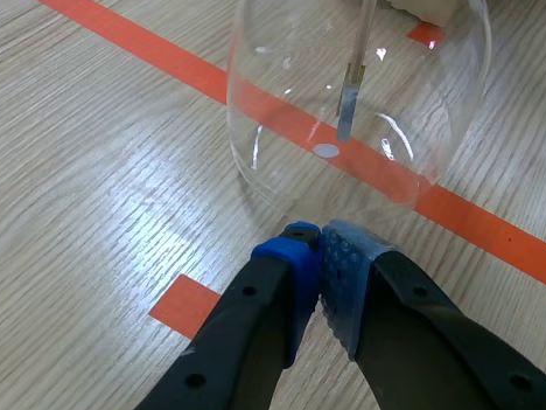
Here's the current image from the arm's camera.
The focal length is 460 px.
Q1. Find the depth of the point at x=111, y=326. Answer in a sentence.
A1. The z-distance from the camera to the point at x=111, y=326 is 16.5 centimetres.

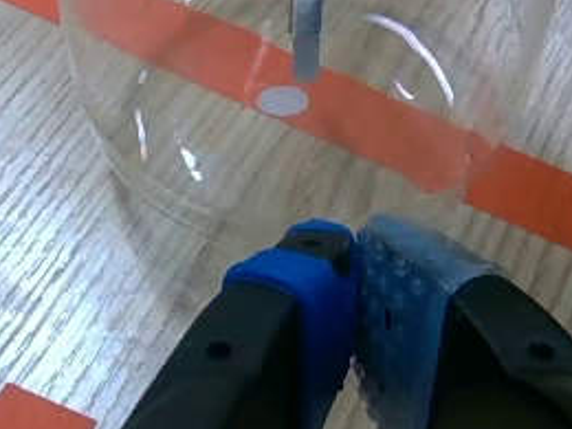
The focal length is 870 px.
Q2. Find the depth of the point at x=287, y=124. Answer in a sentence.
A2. The z-distance from the camera to the point at x=287, y=124 is 19.8 centimetres.

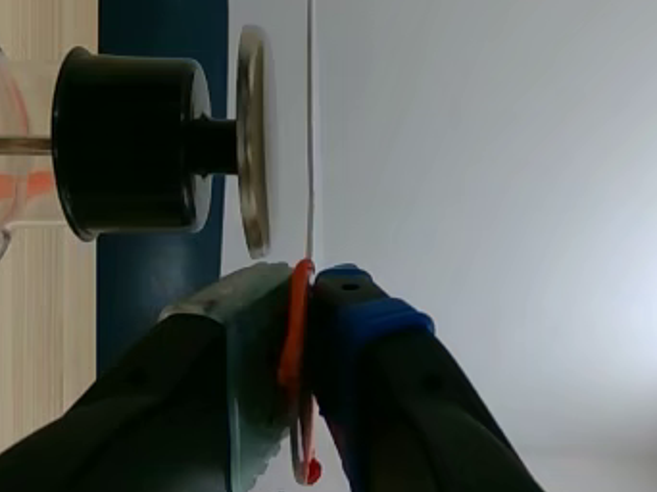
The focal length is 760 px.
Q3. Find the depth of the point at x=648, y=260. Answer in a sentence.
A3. The z-distance from the camera to the point at x=648, y=260 is 159.6 centimetres.

